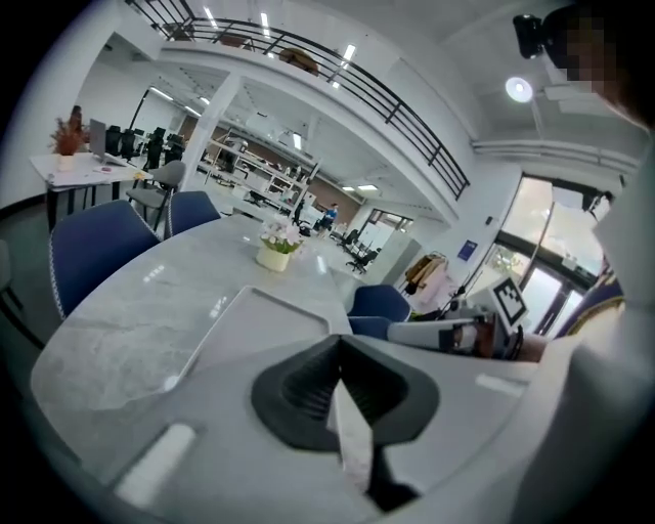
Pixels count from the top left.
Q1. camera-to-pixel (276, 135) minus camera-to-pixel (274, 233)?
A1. Around 1.60 m deeper.

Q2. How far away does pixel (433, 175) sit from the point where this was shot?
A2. Roughly 2.72 m.

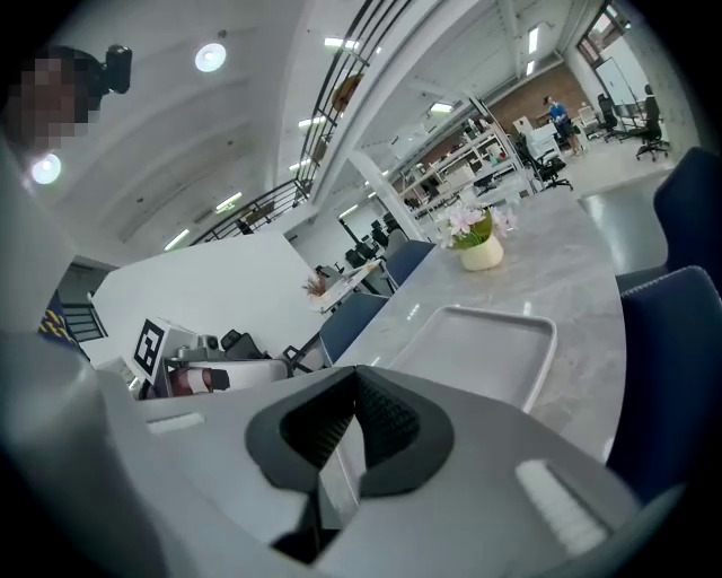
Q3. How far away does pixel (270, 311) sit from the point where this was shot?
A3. Roughly 2.63 m.

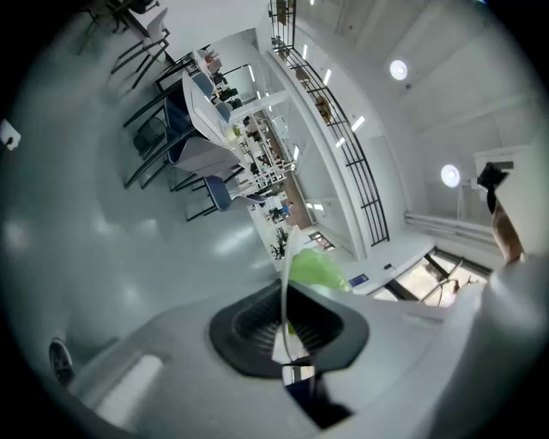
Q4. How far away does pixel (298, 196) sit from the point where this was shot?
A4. Roughly 5.76 m.

